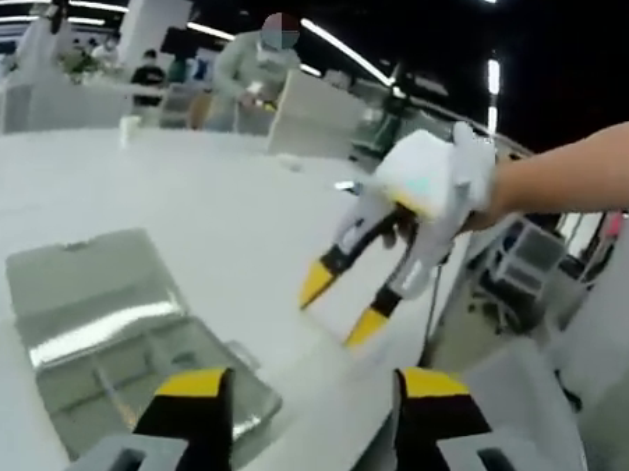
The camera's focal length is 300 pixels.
**Question:** Guess how far point x=78, y=199 is from the lens. (Unit: mm) No need to be exact. Leave out the unit.
**Answer:** 409

**Question:** Depth check: which is nearer the camera, point x=275, y=247 or point x=396, y=358?
**Answer:** point x=396, y=358

**Question:** Please compute the straight-line distance between point x=396, y=358 and point x=152, y=413. (Unit: mm) No need to be exact. Leave out the unit.
**Answer:** 348

**Question:** Need depth of point x=300, y=311 from the camera. (Unit: mm) No need to be exact. Leave out the unit.
**Answer:** 383

**Question:** What distance is point x=449, y=238 from the camera at (mm)? No need to be exact. Leave out the unit.
**Answer:** 219

